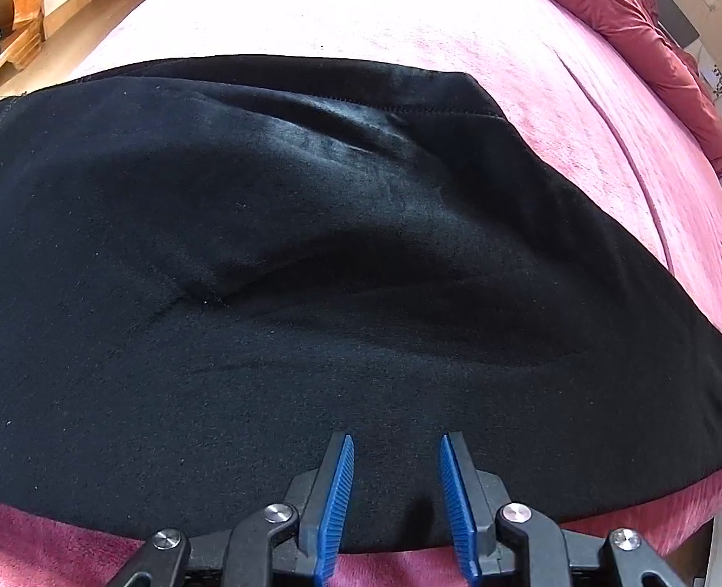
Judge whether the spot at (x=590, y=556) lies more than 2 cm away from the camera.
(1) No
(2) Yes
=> 2
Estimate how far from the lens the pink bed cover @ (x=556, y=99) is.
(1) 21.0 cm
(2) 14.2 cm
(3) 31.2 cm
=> 3
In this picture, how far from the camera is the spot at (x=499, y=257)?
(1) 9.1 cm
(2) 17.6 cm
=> 2
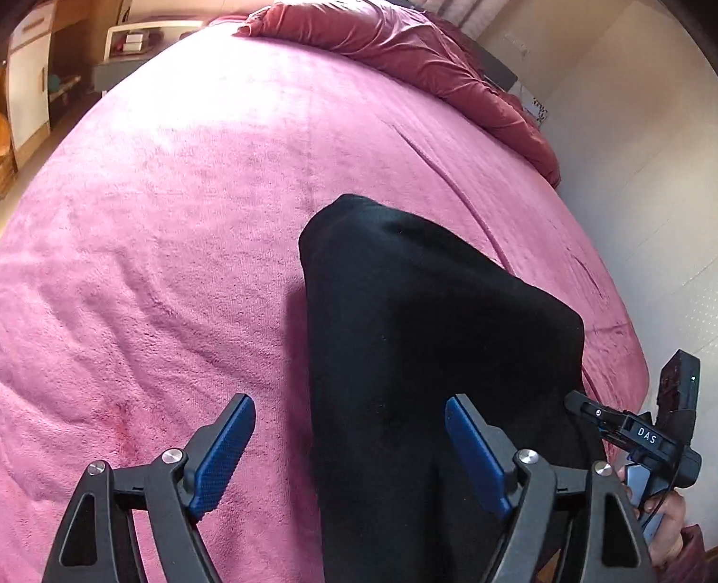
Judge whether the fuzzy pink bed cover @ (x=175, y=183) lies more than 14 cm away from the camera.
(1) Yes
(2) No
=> 1
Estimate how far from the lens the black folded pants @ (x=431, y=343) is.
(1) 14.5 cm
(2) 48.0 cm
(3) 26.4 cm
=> 1
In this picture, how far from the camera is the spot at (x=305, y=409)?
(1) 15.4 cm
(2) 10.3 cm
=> 1
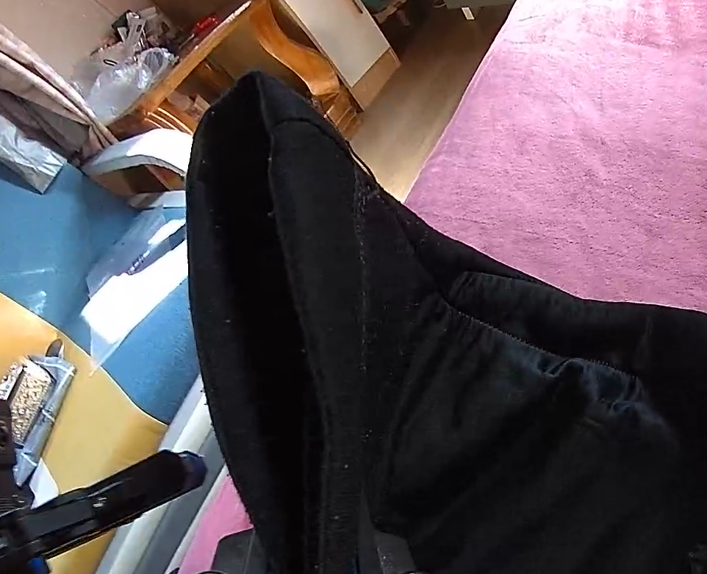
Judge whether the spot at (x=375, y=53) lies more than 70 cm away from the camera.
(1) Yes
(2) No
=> 1
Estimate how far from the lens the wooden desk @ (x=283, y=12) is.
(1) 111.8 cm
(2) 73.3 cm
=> 1
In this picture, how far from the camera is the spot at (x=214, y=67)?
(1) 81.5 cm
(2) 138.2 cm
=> 2
